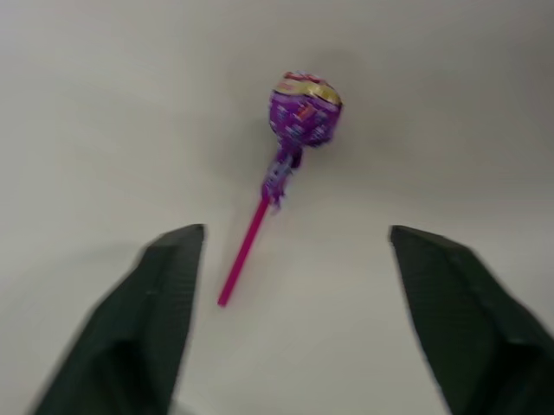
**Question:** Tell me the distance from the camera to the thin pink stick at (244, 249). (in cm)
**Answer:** approx. 13.8 cm

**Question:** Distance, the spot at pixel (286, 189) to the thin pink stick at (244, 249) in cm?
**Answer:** approx. 2.9 cm

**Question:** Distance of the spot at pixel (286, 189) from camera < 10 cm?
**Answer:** nope

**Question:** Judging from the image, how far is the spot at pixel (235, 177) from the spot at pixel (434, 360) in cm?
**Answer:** approx. 9.4 cm

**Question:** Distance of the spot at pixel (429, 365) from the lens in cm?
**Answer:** approx. 7.7 cm

